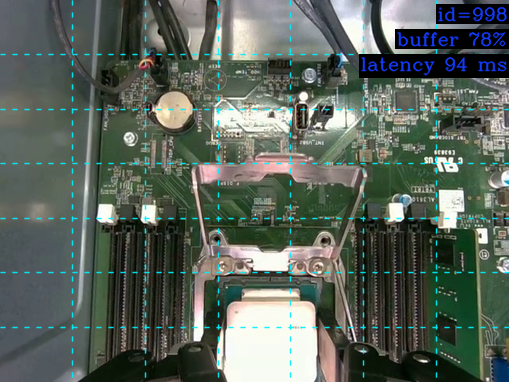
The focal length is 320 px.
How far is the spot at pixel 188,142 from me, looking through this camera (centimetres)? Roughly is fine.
17 centimeters
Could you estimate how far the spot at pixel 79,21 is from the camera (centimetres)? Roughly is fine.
15 centimeters
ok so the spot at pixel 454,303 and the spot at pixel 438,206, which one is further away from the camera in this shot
The spot at pixel 438,206
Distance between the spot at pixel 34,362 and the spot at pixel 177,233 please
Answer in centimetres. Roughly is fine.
8 centimeters
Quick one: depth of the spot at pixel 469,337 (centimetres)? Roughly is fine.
13 centimeters
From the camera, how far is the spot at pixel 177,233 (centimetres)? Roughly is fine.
16 centimeters
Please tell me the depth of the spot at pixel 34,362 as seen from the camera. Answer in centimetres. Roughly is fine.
12 centimeters
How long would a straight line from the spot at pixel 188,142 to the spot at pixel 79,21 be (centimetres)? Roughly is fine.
8 centimeters
